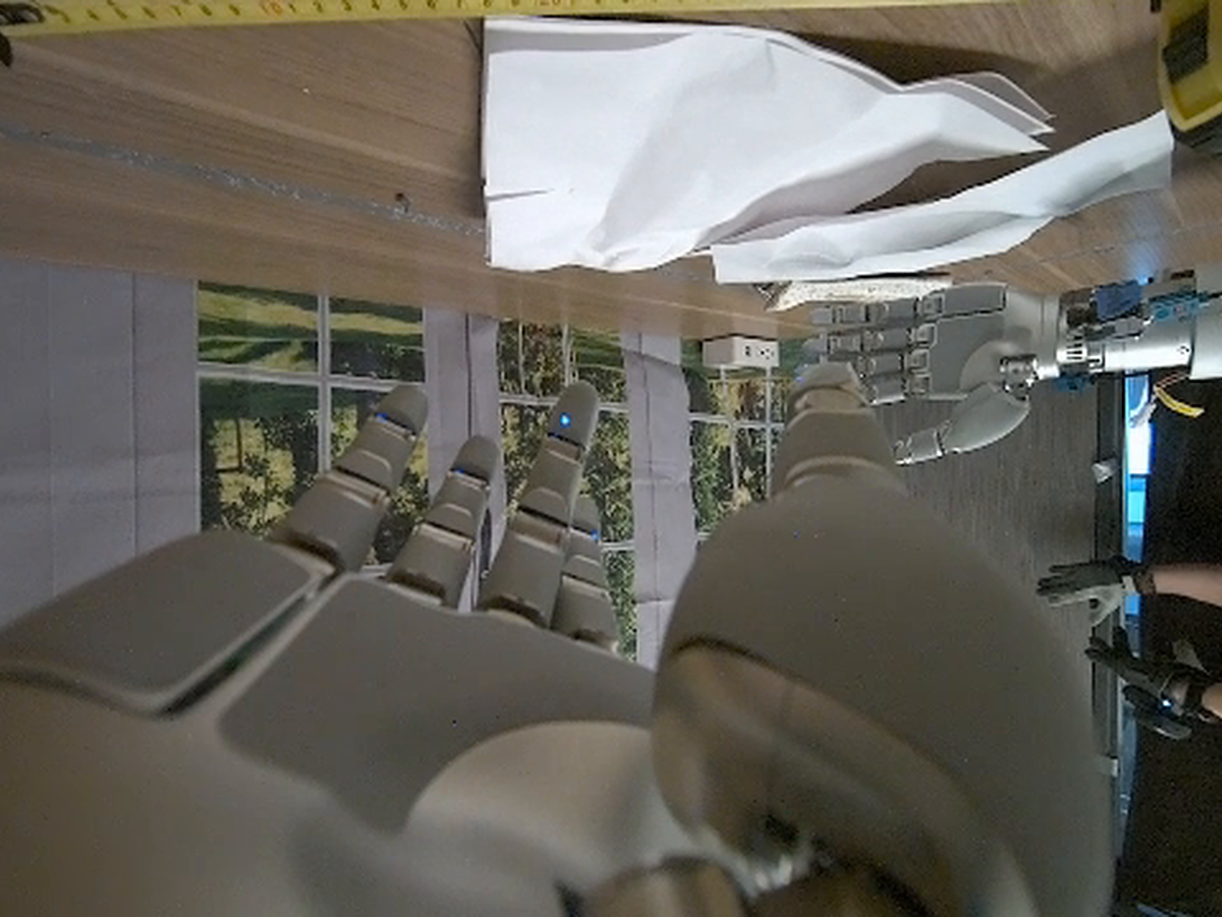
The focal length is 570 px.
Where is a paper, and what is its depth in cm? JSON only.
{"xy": [678, 136], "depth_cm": 30.7}
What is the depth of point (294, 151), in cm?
32.0
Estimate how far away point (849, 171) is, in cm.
34.9
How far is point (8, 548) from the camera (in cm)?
47.7
